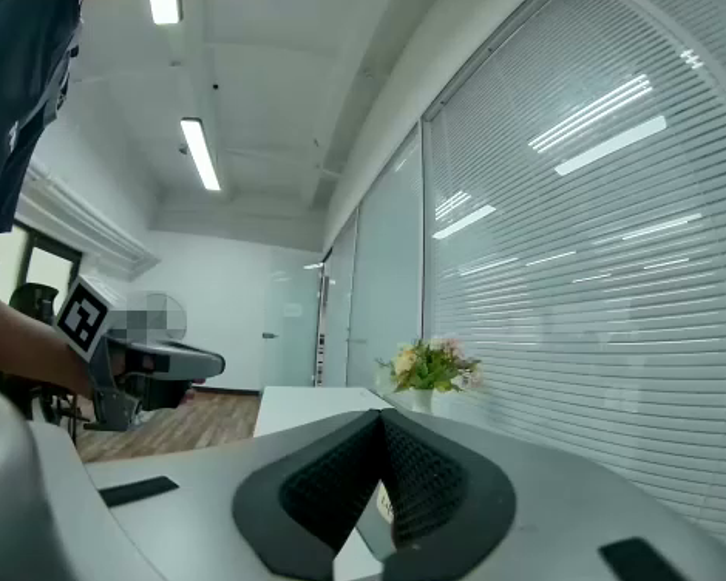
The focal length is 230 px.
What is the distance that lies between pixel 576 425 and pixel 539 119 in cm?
72.9

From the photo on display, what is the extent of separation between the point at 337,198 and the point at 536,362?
263.3cm

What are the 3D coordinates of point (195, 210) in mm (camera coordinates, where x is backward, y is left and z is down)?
(-2760, 2231, -1038)

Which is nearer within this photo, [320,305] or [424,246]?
[424,246]

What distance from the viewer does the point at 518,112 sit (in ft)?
1.657

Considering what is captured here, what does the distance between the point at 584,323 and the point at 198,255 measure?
137.05 inches

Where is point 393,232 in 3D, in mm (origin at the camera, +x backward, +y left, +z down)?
(-1242, -159, -313)

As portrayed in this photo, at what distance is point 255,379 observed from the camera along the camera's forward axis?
272.1 centimetres

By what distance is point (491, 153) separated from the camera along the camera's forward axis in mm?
608

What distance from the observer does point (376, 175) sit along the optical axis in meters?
1.544

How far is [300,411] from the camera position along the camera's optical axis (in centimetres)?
80.8

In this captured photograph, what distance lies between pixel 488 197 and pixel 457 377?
524 millimetres

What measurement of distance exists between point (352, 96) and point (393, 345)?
2.014 meters

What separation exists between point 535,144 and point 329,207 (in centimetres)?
286.4

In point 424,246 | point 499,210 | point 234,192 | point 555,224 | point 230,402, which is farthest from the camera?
point 234,192

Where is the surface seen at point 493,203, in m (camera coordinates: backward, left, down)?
(-0.594, -0.371, -0.256)

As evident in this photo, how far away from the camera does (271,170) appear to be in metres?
2.616

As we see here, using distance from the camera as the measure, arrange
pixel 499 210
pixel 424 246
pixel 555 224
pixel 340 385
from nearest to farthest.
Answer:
pixel 555 224, pixel 499 210, pixel 424 246, pixel 340 385

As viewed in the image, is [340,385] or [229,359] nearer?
[340,385]

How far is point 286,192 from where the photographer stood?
3.035 m

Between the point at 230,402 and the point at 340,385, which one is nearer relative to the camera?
the point at 340,385

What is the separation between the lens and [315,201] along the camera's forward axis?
324.9 centimetres

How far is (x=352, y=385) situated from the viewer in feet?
5.373
